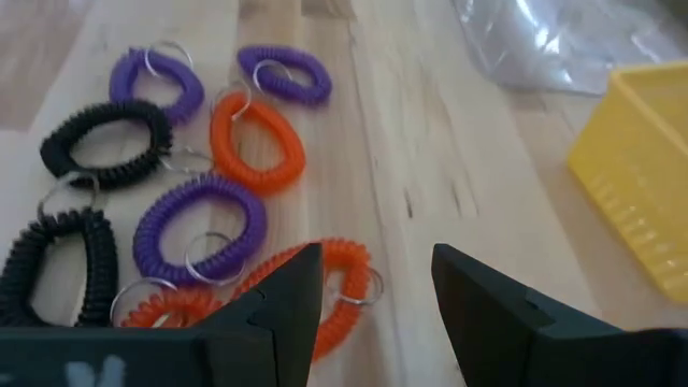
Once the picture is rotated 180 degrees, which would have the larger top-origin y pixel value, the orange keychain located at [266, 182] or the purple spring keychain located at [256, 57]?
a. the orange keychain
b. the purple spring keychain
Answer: b
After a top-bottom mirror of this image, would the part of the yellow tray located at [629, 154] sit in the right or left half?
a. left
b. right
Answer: b
